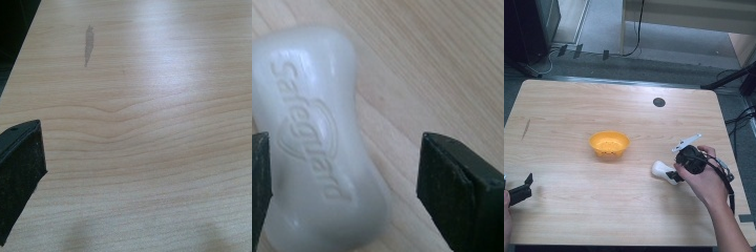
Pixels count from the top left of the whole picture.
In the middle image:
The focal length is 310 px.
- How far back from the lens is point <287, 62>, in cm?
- 11.1 cm
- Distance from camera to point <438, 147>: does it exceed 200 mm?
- no
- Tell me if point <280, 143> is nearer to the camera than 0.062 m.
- no
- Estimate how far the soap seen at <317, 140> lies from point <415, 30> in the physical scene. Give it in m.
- 0.079 m
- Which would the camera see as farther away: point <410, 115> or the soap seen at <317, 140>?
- point <410, 115>
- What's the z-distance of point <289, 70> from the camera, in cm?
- 11.1 cm
